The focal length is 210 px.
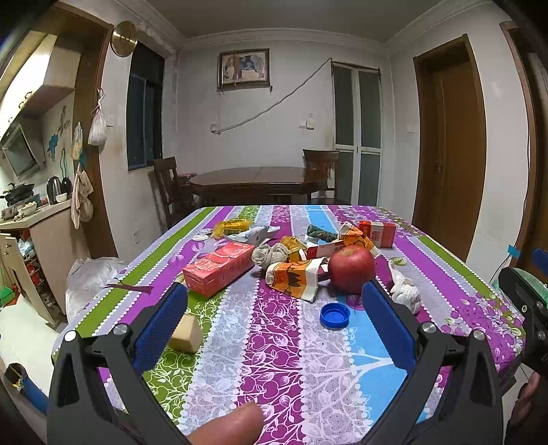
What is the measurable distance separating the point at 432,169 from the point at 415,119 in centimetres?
58.2

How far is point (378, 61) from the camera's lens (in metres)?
1.855

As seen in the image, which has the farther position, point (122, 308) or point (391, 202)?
point (391, 202)

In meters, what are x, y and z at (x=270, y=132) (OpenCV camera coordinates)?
(-0.057, -1.065, 2.193)

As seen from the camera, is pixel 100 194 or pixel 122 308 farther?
pixel 100 194

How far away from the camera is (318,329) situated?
9.16 inches

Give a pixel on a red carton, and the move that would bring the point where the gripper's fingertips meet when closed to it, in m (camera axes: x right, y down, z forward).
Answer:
(219, 270), offset (-0.084, 0.030, 0.173)

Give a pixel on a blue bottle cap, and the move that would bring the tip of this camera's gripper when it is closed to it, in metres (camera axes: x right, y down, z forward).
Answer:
[335, 315], offset (0.078, 0.081, 0.123)

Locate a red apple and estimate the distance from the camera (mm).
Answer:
[352, 269], 273 mm

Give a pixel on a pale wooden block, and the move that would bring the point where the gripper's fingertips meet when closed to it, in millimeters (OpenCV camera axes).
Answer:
[187, 334], offset (-93, 77, 56)

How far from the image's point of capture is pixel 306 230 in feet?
1.817

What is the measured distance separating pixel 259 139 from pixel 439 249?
2175 mm

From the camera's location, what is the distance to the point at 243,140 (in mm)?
2217

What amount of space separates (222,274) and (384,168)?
2639 mm

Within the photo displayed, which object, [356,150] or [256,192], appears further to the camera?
[356,150]

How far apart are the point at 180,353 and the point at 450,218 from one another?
230.0 centimetres

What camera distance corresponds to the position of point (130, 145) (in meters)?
1.406

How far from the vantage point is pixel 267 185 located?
4.083 ft

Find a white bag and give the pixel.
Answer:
(89, 281)

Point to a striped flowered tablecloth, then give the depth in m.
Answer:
(274, 342), 0.216 m

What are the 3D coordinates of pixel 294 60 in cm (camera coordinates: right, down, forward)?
(21.6, -195.1, 187.7)

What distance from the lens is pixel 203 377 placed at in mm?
166

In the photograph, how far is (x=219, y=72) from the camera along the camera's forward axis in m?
1.892
